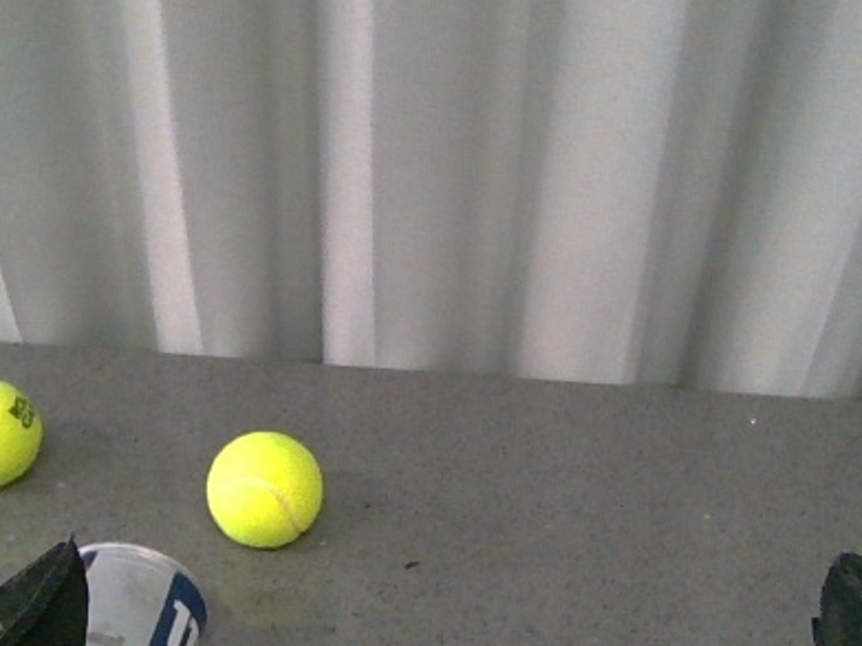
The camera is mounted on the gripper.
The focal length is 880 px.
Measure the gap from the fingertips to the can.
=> Approximately 32.1 centimetres.
